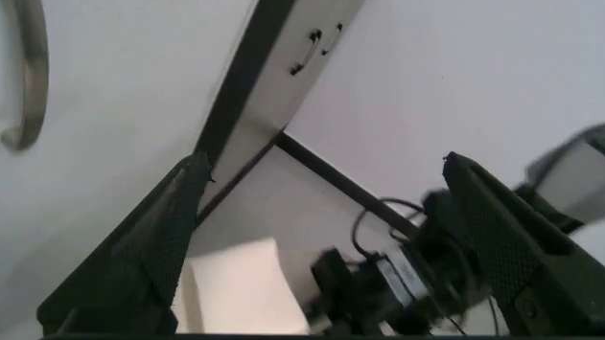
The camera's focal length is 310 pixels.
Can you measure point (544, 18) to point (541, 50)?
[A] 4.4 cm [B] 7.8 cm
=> B
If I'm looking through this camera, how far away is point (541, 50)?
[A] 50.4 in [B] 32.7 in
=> B
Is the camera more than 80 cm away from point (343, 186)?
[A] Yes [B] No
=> A
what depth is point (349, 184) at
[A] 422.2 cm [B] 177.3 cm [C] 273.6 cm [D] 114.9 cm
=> D
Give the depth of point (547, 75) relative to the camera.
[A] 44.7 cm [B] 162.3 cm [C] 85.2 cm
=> C
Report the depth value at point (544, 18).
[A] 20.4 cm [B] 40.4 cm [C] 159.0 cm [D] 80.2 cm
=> D
